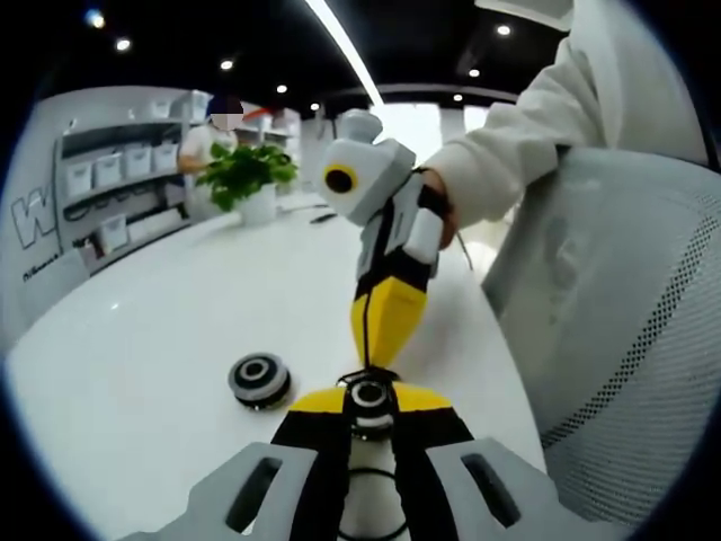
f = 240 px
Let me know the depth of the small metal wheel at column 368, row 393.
0.123 m
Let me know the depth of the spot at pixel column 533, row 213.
0.220 m
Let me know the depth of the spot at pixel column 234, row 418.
0.119 m
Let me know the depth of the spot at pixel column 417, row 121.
4.350 m
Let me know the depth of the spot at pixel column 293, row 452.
0.054 m
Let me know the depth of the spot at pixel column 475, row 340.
0.180 m
